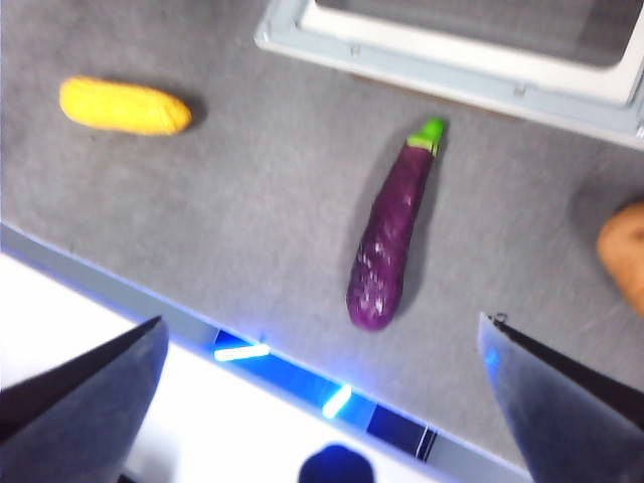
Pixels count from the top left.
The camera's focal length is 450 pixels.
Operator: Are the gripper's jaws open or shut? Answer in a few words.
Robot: Open
Operator: Which is the more faraway one, the corn cob @ (125,105) or the spot @ (473,62)?
Robot: the corn cob
Operator: If I'm looking through this camera, how far away is the eggplant @ (393,233)?
Robot: 12.9 inches
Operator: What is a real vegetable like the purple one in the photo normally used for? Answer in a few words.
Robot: Cooking and eating
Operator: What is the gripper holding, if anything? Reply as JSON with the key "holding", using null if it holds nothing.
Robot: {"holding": null}
